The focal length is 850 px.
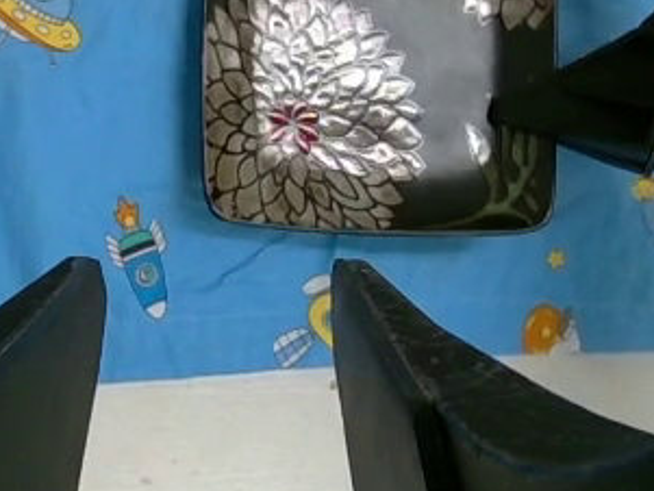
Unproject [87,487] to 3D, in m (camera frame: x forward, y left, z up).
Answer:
(0.377, 0.107, -0.108)

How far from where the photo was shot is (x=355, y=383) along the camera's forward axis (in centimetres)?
12.3

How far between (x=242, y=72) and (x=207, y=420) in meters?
0.165

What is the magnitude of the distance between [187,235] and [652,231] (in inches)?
12.24

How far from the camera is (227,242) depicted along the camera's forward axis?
0.405 metres

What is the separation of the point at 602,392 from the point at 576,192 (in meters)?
0.122

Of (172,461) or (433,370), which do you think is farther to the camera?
(172,461)

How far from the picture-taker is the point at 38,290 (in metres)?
0.123

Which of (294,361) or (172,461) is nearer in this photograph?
(172,461)

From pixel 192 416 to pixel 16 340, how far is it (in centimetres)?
31.0

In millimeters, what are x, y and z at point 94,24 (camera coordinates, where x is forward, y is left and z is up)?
(368, 104, 99)

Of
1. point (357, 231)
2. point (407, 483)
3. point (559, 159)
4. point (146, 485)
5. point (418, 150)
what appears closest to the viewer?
point (407, 483)

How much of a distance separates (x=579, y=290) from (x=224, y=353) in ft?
0.752

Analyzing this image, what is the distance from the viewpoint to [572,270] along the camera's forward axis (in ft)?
1.702

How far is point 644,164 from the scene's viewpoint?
435 millimetres

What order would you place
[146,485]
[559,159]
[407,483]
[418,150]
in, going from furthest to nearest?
[559,159], [418,150], [146,485], [407,483]

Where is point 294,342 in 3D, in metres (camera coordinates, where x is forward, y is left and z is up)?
(0.426, 0.017, -0.047)

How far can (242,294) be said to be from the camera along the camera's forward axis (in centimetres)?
41.1

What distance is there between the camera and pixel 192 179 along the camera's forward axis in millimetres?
395

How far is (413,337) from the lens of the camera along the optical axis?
10.6 cm

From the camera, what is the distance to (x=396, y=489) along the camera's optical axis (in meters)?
0.092

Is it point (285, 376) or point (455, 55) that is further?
point (455, 55)

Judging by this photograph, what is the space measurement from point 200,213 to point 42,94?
0.091 meters
